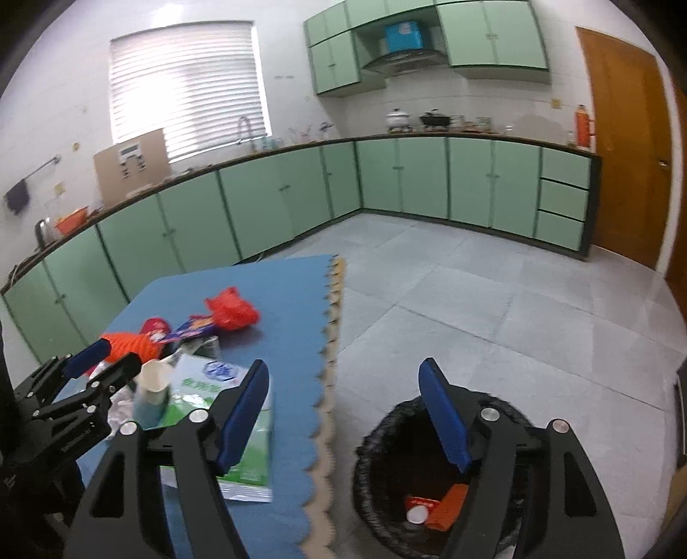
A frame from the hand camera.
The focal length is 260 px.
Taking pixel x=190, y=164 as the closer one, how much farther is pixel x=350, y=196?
Depth difference is 0.7 m.
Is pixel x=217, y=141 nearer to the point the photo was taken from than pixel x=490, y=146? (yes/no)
no
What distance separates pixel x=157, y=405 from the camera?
0.2 m from the camera.
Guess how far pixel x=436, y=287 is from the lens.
Somewhere near 1.3 m.
